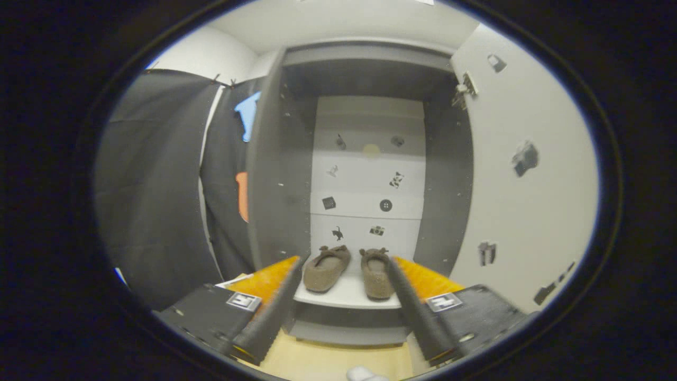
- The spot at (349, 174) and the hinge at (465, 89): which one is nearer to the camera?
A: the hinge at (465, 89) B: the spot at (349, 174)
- A
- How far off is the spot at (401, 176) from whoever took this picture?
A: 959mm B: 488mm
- B
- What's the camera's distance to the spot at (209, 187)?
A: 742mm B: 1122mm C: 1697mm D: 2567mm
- A
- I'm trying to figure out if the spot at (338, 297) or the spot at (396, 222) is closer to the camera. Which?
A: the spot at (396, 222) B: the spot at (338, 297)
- B
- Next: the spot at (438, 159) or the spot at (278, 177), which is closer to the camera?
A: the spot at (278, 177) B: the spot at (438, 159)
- A
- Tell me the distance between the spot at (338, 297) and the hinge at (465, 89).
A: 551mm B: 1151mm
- A
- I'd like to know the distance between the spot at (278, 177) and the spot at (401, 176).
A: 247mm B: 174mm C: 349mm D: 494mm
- C
